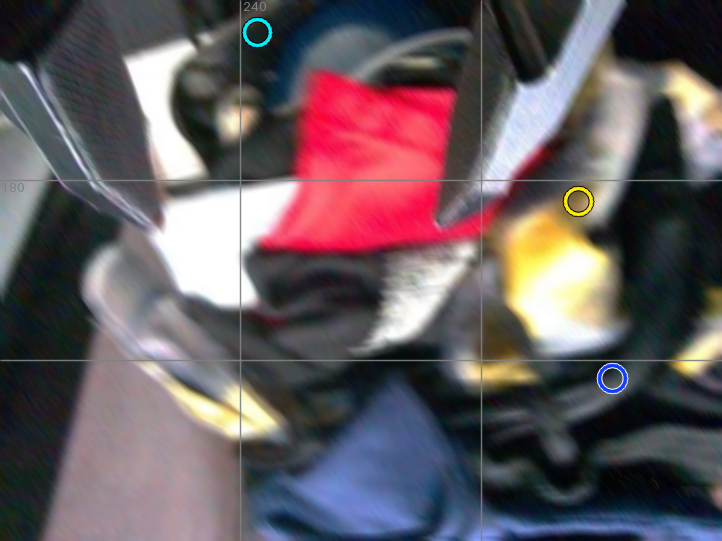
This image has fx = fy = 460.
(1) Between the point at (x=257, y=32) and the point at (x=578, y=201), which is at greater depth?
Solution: point at (x=257, y=32)
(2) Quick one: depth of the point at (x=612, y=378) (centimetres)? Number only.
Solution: 19.5
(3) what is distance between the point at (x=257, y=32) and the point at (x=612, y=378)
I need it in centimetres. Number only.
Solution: 44.7
